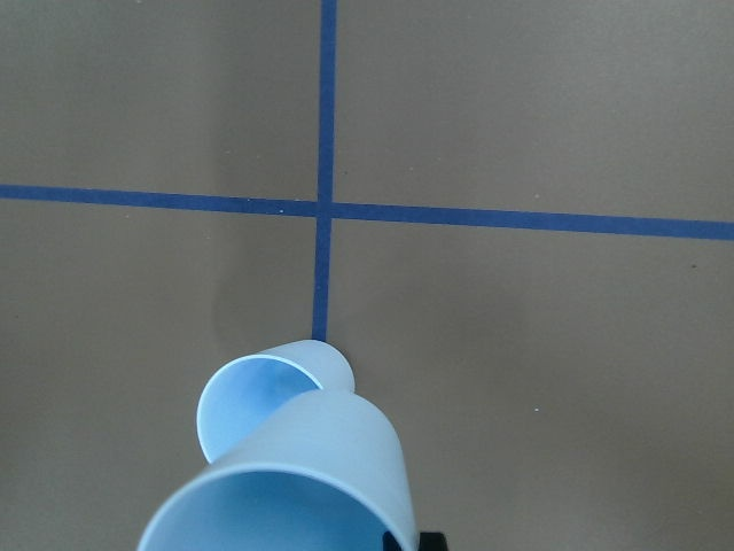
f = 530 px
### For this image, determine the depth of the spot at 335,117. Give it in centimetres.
32.8 centimetres

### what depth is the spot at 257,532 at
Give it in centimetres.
17.8 centimetres

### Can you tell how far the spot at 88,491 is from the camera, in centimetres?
39.1 centimetres

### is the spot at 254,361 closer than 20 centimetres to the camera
nope

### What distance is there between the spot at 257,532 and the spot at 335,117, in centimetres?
23.8 centimetres

